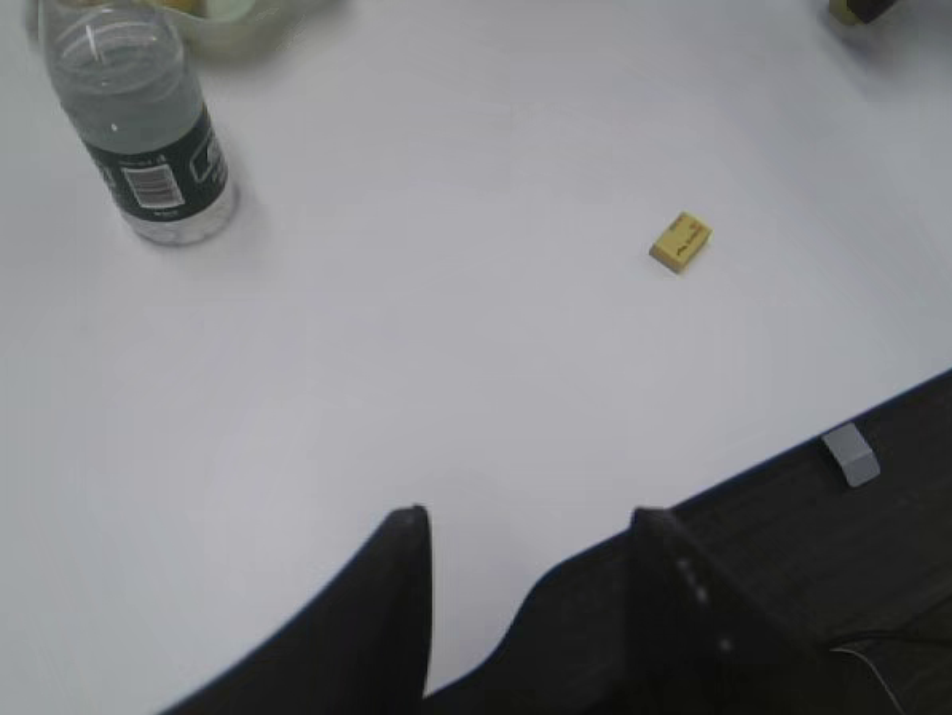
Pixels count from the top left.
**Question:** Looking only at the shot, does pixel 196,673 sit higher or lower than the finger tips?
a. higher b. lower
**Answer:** b

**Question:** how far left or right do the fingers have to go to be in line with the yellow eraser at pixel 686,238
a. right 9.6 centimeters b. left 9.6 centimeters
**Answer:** a

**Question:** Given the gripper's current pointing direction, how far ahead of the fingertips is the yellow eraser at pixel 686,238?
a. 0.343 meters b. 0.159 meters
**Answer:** a

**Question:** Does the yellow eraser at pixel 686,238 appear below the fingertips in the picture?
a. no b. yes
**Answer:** a

